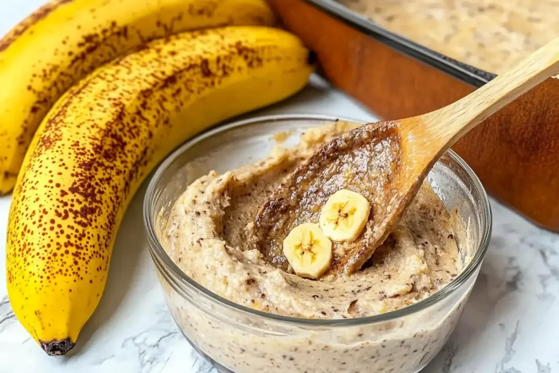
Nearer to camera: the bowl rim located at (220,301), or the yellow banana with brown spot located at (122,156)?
bowl rim

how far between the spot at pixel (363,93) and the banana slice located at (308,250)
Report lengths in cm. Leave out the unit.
18.1

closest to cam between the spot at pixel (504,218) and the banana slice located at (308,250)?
banana slice located at (308,250)

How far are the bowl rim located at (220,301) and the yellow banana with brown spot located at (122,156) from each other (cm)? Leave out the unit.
13.7

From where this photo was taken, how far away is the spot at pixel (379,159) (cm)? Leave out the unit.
39.4

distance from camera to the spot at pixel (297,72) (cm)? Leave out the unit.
54.7

